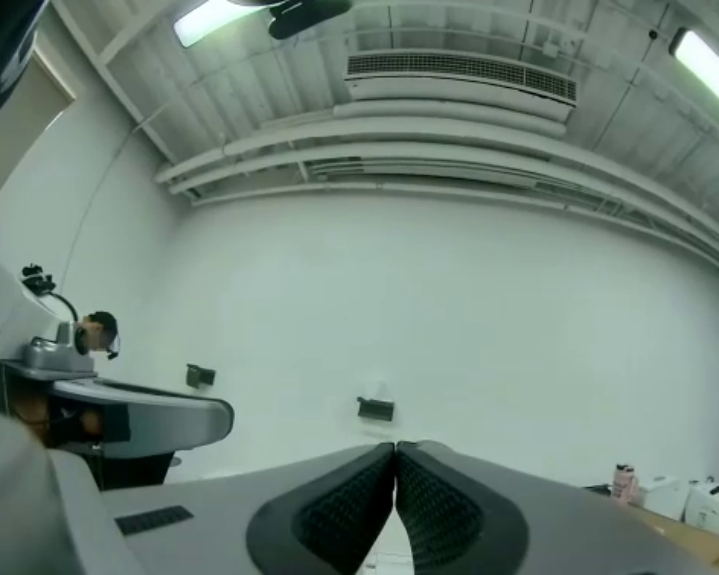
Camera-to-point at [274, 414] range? Approx. 112.7 cm.
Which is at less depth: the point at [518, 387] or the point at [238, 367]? The point at [518, 387].
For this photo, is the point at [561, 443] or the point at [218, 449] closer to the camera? The point at [561, 443].
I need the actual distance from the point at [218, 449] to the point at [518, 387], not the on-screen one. Approx. 176.2 cm.
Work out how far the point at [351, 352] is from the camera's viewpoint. Approx. 119.9 cm.
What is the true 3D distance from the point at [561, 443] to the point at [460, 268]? Approx. 113.3 cm.
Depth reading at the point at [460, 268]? Approx. 129.2 cm.
